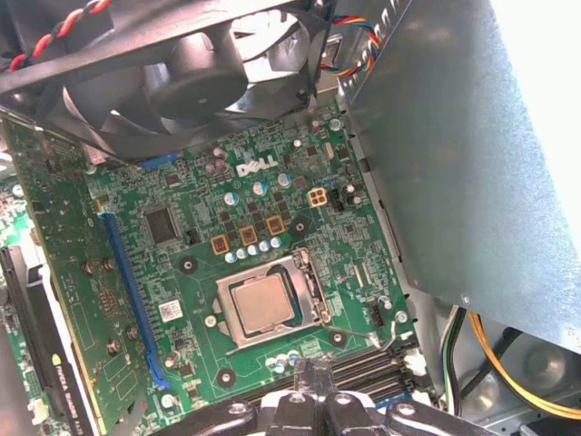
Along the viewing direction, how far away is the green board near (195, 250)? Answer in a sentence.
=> The camera is separated from the green board near (195, 250) by 23 cm.
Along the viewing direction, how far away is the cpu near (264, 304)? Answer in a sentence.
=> The camera is separated from the cpu near (264, 304) by 22 cm.
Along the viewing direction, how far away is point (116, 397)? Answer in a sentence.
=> The camera is separated from point (116, 397) by 17 cm.
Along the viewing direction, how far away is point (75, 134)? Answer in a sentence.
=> The camera is separated from point (75, 134) by 13 cm.
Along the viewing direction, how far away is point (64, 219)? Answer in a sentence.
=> The camera is separated from point (64, 219) by 18 cm.
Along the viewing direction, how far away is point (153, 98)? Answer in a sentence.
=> The camera is separated from point (153, 98) by 12 cm.
